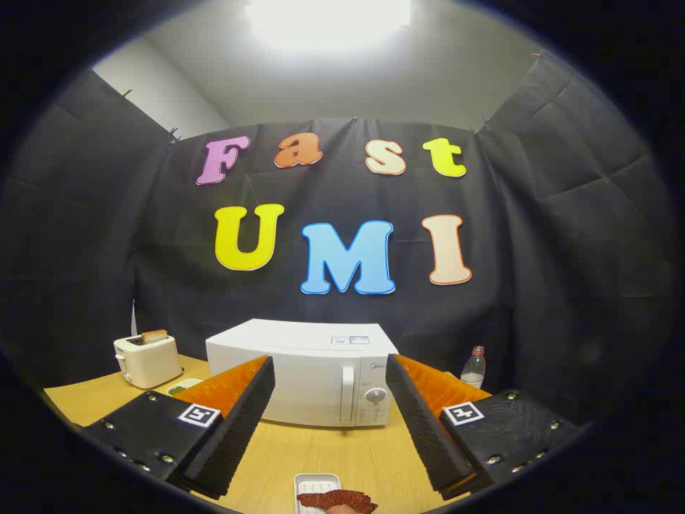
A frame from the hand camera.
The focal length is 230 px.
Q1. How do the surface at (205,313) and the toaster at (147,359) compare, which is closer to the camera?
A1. toaster at (147,359)

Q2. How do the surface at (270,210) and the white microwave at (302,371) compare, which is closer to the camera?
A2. white microwave at (302,371)

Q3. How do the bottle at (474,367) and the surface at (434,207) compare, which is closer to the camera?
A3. bottle at (474,367)

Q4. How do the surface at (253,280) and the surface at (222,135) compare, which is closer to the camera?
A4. surface at (253,280)

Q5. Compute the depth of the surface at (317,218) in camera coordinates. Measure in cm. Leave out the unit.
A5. 88.1

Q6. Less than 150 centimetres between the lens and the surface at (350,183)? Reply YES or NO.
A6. YES

